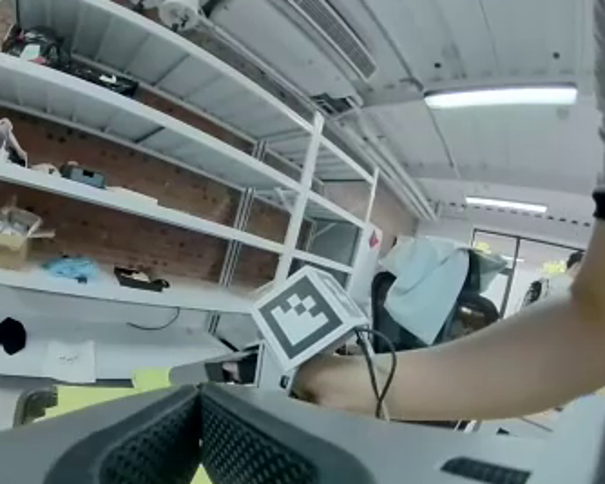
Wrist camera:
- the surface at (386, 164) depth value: 147.9 inches
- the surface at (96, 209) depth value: 53.4 inches
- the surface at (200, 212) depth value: 77.9 inches
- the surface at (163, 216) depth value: 44.4 inches
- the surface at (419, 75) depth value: 96.4 inches
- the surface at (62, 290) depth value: 31.2 inches
